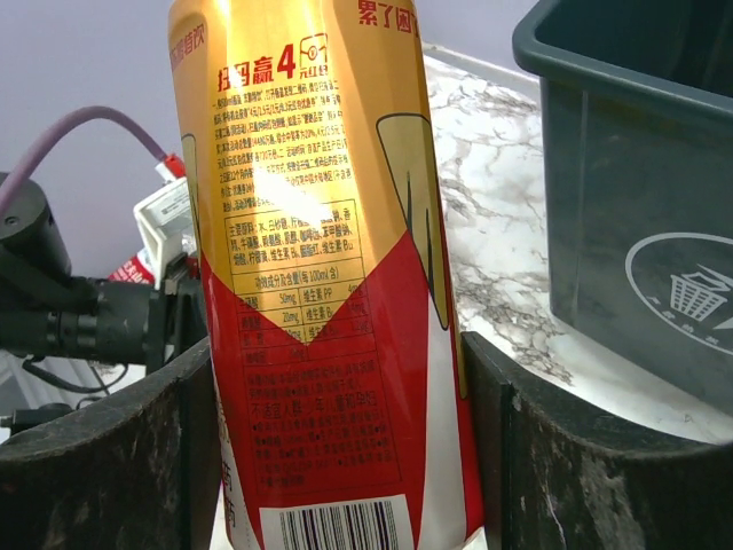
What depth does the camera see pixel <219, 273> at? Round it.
10cm or so.

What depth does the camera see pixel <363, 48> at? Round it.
10cm or so.

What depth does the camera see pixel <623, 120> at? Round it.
26cm or so.

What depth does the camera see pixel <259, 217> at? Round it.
10cm or so.

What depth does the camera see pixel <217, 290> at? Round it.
11cm or so.

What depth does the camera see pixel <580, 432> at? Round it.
7cm or so.

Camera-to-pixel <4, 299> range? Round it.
Close to 29cm.

